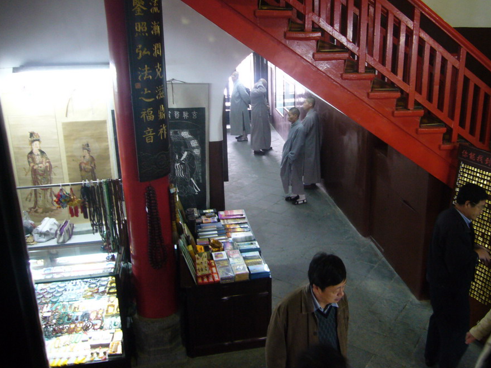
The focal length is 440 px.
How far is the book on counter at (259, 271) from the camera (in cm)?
430.5
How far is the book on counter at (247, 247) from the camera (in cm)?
485.5
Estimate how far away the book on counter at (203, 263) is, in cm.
440.2
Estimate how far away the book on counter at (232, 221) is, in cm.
544.9
